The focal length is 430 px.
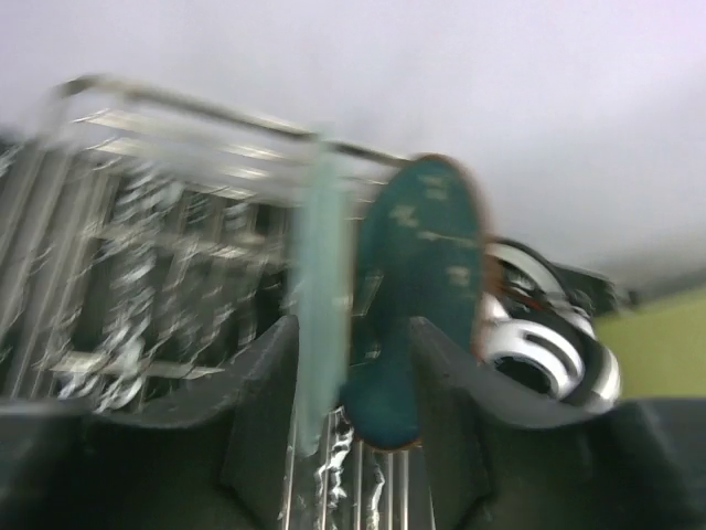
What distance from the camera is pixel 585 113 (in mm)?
319

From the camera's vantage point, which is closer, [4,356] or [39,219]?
[4,356]

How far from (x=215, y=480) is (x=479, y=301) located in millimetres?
186

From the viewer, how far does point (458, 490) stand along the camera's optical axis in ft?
0.268

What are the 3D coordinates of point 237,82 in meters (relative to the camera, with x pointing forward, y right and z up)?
(0.314, -0.087, 0.137)

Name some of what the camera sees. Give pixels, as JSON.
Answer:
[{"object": "teal plate", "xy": [425, 276]}]

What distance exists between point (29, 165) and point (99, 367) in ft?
0.624

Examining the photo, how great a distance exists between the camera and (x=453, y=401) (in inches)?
3.32

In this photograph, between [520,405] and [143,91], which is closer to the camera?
[520,405]

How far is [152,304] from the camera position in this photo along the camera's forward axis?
372mm

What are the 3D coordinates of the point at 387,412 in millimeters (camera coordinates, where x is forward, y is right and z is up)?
(292, 21, -97)

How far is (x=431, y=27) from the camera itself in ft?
0.861

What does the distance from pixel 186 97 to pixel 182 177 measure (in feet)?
0.343

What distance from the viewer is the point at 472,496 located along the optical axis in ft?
0.232

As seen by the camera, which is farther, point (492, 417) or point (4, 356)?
point (4, 356)

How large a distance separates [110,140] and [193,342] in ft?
0.627

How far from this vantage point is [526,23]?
10.08 inches

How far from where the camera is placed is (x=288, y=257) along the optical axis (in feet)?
1.420
